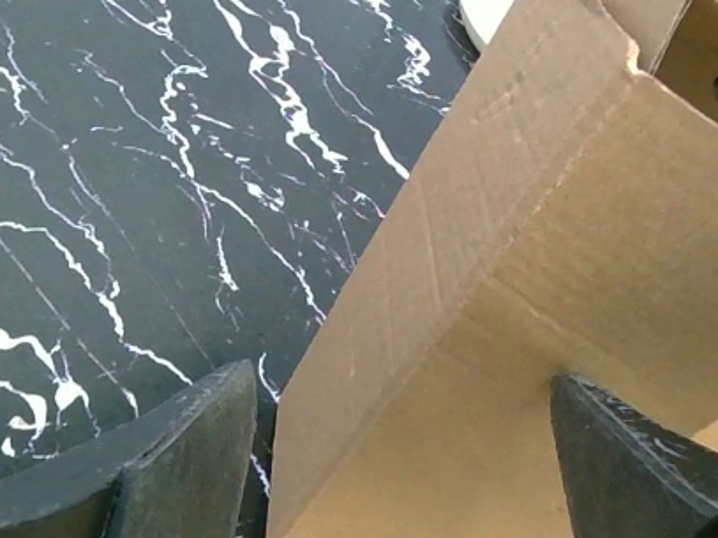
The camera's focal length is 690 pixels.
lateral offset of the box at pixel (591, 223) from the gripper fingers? right: 3.4 cm
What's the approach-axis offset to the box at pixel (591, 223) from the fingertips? 1.0 cm
